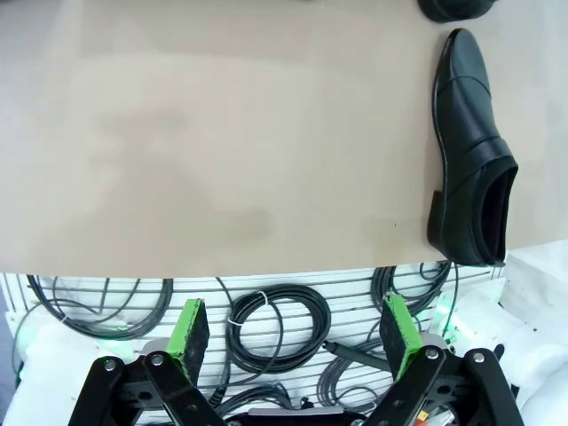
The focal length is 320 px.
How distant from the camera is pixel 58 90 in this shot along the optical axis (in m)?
0.228

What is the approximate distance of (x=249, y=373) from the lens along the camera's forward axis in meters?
0.516

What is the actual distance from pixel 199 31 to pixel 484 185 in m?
0.307

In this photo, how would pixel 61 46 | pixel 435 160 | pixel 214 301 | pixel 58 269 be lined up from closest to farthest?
pixel 61 46 < pixel 58 269 < pixel 435 160 < pixel 214 301

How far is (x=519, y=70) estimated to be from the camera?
34.7 cm

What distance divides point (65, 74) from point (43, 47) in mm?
44

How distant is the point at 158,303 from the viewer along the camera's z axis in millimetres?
448

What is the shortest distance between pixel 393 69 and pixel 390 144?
8.2 cm

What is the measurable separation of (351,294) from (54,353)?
50.8 cm

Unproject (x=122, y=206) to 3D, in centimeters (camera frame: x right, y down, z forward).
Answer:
(-15.0, -0.9, 27.5)

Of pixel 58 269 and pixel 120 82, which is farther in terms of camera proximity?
pixel 58 269

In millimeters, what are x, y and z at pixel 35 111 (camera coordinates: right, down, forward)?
(-234, -99, 227)

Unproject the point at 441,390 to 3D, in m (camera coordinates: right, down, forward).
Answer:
(0.053, 0.059, 0.088)

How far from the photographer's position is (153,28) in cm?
23.8

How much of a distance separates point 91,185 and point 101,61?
0.380 ft

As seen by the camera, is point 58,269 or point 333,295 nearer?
point 58,269

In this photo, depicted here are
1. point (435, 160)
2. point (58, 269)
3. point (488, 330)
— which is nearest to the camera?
point (58, 269)

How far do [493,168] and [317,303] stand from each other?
35.3 cm

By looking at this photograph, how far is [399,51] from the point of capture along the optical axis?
0.299m

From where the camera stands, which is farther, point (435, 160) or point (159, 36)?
point (435, 160)

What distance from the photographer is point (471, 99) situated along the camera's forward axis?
0.285 m

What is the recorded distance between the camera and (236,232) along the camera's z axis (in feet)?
1.015

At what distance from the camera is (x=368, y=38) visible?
28.8cm
